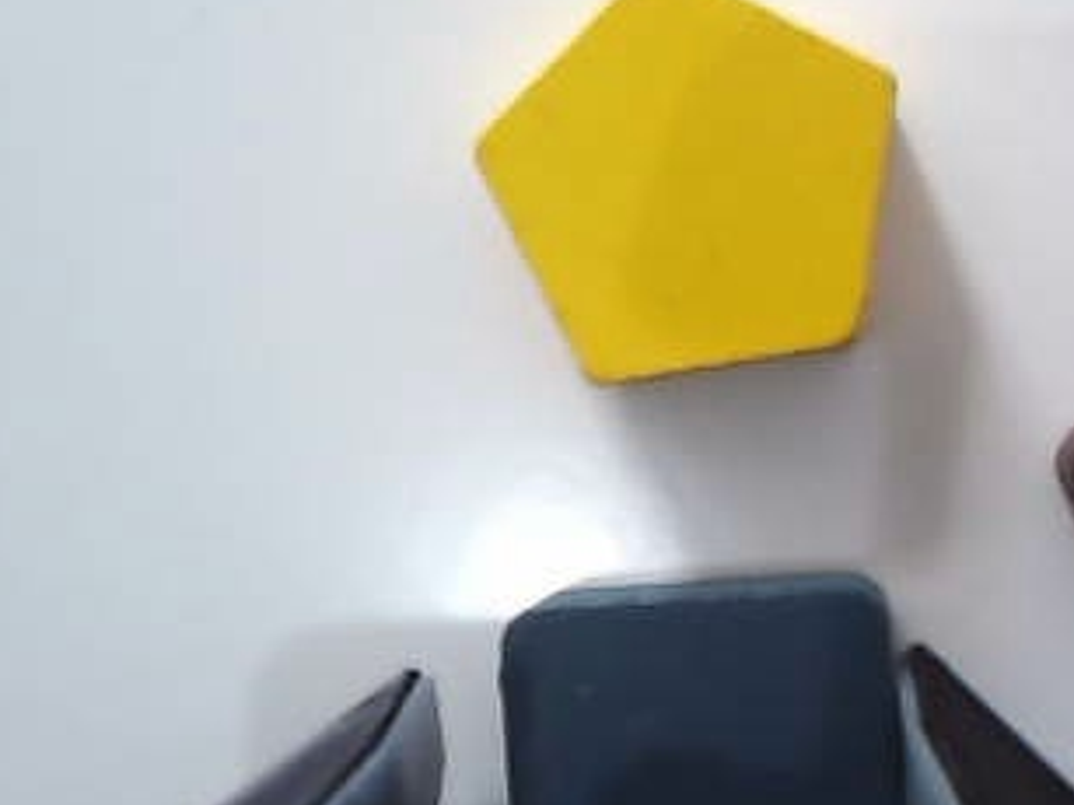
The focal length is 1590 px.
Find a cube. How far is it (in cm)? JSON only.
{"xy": [694, 778], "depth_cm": 12.9}
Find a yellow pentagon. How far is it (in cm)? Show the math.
Location: (687, 173)
Endpoints: (560, 49), (854, 334)
Size in pixels = sqrt((854 - 560)^2 + (334 - 49)^2) = 409 px
Physical size: about 3.4 cm
Depth = focal length * physical size / size in pixels = 1590 * 3.4 / 409 = 13.2 cm
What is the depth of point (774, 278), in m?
0.134
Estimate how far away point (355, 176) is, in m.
0.149
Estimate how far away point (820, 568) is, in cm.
14.7
